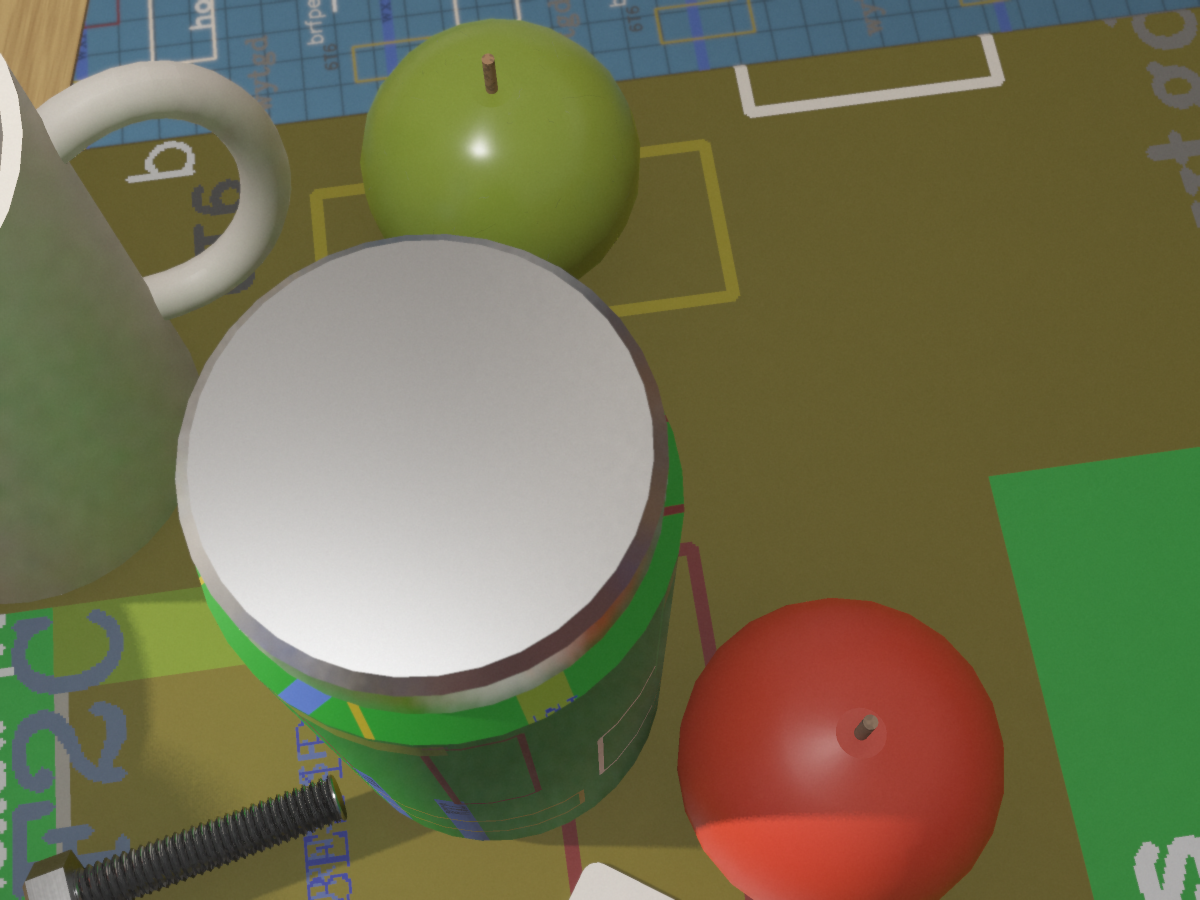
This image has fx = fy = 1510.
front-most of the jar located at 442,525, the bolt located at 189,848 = The jar
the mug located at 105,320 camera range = 27.3 centimetres
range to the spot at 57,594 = 32.3 centimetres
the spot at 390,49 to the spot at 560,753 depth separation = 118.5 centimetres
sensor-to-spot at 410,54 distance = 31.9 centimetres
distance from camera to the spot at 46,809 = 31.0 centimetres
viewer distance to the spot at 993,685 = 31.7 centimetres
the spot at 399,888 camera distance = 30.4 centimetres
